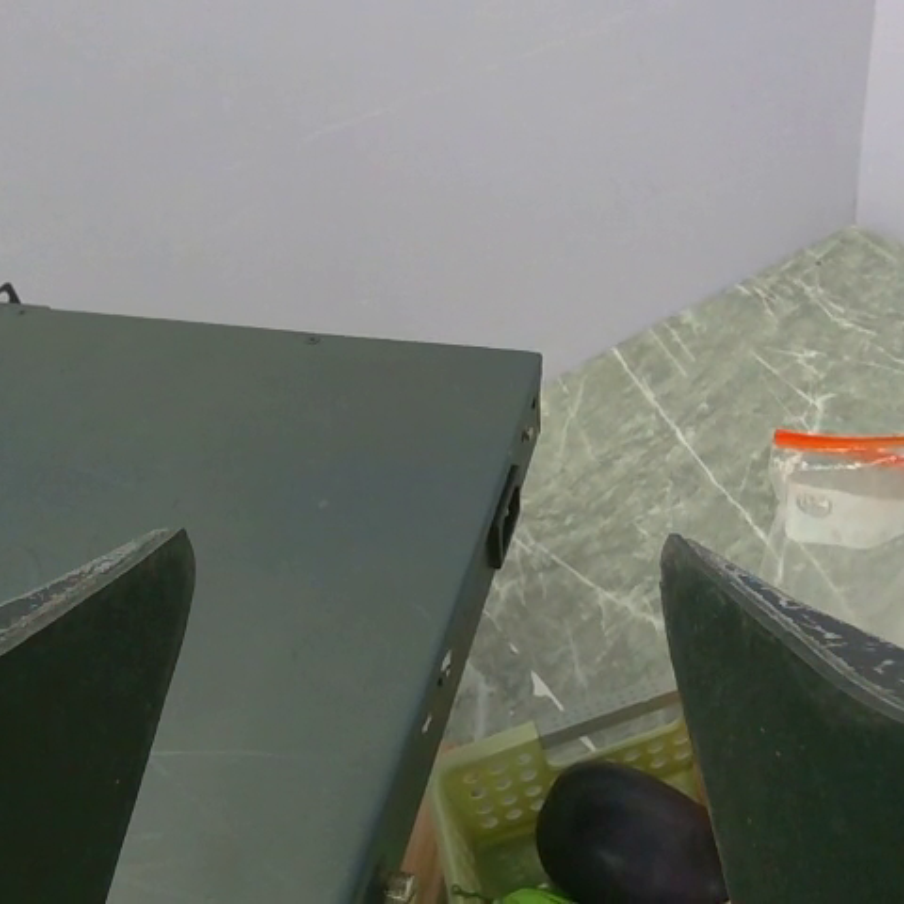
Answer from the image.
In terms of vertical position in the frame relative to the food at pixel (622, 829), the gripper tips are further up.
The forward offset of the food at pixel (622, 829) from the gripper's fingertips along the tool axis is 2.9 centimetres.
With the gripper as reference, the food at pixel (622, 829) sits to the right.
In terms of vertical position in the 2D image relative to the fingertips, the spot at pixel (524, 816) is further down.
